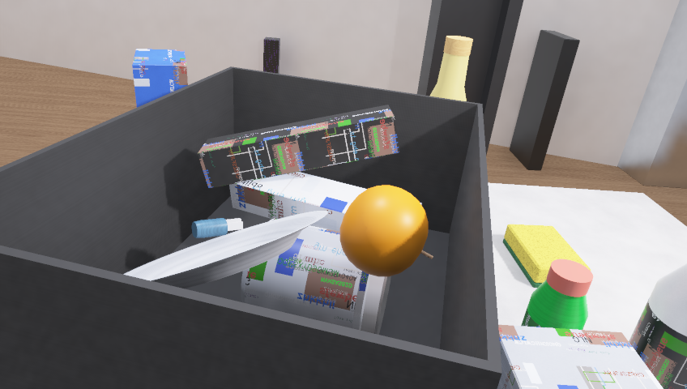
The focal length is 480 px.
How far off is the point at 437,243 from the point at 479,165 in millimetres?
220

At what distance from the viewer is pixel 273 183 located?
0.471 meters

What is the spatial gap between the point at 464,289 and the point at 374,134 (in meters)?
0.184

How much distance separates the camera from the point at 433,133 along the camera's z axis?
557 mm

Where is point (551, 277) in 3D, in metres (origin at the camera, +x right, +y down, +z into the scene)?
(0.157, 0.063, 0.365)

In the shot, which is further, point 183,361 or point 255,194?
point 255,194

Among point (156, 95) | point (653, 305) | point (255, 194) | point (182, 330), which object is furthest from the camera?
point (156, 95)

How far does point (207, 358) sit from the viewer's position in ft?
0.725

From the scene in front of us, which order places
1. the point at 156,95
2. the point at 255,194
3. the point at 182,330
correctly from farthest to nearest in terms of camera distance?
the point at 156,95, the point at 255,194, the point at 182,330

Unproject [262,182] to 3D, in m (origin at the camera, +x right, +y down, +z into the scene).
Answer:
(-0.079, -0.011, 0.472)

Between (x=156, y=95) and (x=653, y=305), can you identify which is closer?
(x=653, y=305)

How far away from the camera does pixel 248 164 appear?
0.456 meters

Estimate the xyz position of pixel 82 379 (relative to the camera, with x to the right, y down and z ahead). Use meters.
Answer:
(-0.135, 0.096, 0.251)

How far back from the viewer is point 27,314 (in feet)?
0.781

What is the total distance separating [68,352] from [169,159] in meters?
0.265

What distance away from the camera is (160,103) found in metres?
0.447

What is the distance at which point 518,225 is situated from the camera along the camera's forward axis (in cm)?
59.1

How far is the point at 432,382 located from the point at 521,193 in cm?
60.0

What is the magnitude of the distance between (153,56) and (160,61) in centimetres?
2.7

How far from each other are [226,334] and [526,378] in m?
0.150

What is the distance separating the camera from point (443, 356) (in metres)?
0.191

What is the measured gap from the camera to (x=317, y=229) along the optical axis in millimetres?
418
